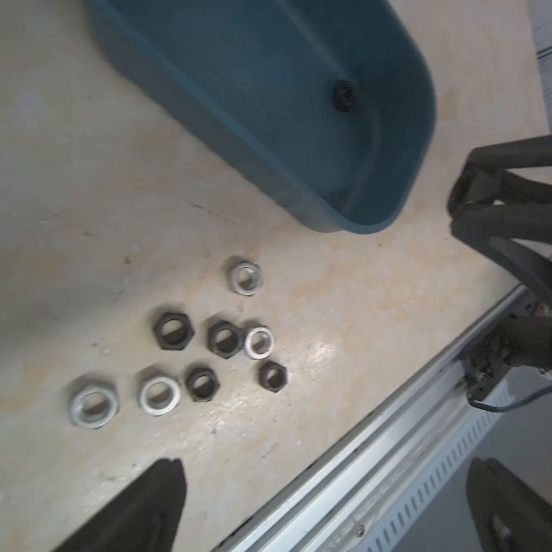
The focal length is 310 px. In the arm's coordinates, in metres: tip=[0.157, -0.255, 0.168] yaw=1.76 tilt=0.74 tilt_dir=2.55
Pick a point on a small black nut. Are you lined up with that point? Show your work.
Small black nut: at (203, 384)
Spot straight below the gripper: (206, 375)
Error right in the picture: about 0.001 m
Error up in the picture: about -0.007 m
Picture right, in the arm's axes = (cos(yaw), sin(yaw)) = (cos(1.76), sin(1.76)) = (-0.188, 0.982)
Picture up, in the arm's axes = (-sin(yaw), cos(yaw)) = (-0.982, -0.188)
Move = error right * picture right + error up * picture up = 0.001 * (-0.188, 0.982) + (-0.007) * (-0.982, -0.188) = (0.007, 0.002) m
Goal = tip + move = (0.157, -0.255) + (0.007, 0.002) = (0.164, -0.253) m
Distance to move = sqrt(0.007^2 + 0.002^2) = 0.007 m
Lined up (within 0.02 m)? 0.007 < 0.02, so yes
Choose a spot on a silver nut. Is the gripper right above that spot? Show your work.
Silver nut: at (93, 403)
Spot straight below the gripper: (206, 375)
Error right in the picture: about -0.065 m
Error up in the picture: about -0.010 m
Picture right, in the arm's axes = (cos(yaw), sin(yaw)) = (cos(1.76), sin(1.76)) = (-0.188, 0.982)
Picture up, in the arm's axes = (-sin(yaw), cos(yaw)) = (-0.982, -0.188)
Move = error right * picture right + error up * picture up = -0.065 * (-0.188, 0.982) + (-0.010) * (-0.982, -0.188) = (0.022, -0.062) m
Goal = tip + move = (0.157, -0.255) + (0.022, -0.062) = (0.179, -0.317) m
Distance to move = sqrt(0.022^2 + (-0.062)^2) = 0.066 m
Lined up (within 0.02 m)? 0.066 >= 0.02, so no
